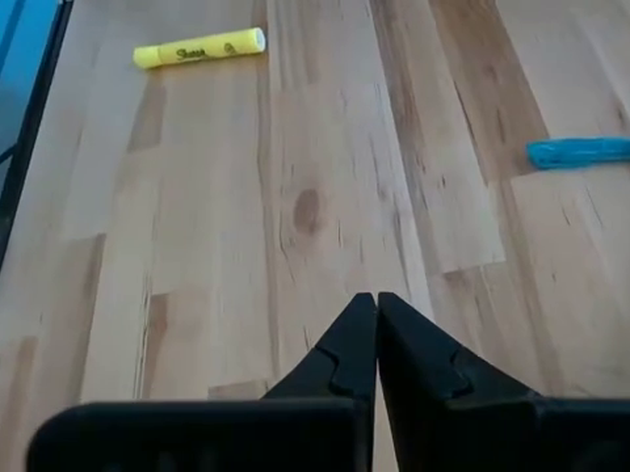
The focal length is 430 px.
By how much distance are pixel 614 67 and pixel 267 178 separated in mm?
229

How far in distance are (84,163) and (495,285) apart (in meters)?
0.330

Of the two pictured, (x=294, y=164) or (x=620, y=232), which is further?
(x=294, y=164)

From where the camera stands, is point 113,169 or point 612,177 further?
point 113,169

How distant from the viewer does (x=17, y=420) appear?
0.898 ft

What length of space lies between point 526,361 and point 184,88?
0.325 meters

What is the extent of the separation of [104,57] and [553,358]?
45.2 centimetres

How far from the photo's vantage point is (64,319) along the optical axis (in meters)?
0.297

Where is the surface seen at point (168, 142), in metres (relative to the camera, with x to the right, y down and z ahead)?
(-0.114, -0.074, 0.341)

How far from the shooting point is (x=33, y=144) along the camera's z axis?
394mm

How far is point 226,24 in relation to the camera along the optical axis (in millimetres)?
384

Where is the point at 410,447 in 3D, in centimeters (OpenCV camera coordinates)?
(1.7, 3.7, 7.3)

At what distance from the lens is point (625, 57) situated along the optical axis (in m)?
0.249

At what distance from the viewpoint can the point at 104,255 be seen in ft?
1.020

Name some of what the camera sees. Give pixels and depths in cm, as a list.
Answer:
- yellow highlighter (200, 50): 35.6 cm
- blue marker (620, 151): 22.2 cm

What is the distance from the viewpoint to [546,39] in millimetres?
272

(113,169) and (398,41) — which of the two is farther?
(113,169)

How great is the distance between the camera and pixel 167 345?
26.4 centimetres
